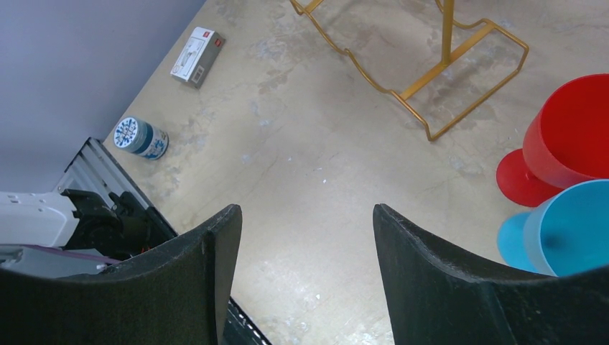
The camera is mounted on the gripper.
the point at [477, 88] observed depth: 425 mm.
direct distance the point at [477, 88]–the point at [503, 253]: 220 mm.
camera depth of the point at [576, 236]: 288 mm.
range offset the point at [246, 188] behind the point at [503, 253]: 153 mm.
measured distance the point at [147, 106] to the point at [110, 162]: 141 mm.
